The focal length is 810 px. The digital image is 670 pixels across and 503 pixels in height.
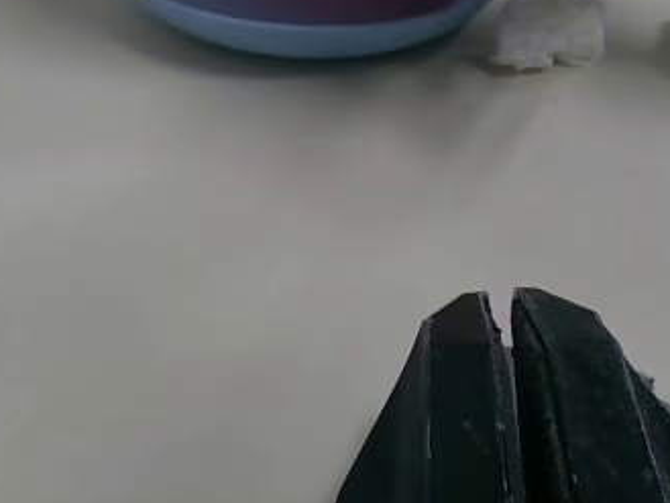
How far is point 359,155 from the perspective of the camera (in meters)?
0.30

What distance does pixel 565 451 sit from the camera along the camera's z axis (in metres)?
0.06

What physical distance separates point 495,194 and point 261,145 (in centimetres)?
8.9

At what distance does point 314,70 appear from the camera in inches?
13.36

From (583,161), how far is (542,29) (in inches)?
3.18

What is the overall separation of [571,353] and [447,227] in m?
0.20

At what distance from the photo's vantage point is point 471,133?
1.007 ft

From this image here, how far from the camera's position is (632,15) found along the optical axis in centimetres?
37.2

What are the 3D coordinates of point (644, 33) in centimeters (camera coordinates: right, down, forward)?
(14.5, -10.2, 36.0)

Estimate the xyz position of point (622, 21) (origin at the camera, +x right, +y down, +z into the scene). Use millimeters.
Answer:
(136, -110, 367)

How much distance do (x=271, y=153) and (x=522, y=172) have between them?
93mm

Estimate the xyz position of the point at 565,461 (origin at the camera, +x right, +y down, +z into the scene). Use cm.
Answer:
(1.8, 1.7, 6.3)

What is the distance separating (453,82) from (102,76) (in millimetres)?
144

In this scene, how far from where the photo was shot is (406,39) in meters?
0.33

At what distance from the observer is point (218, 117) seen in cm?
31.8

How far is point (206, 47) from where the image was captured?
13.89 inches

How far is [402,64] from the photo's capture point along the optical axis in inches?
13.48
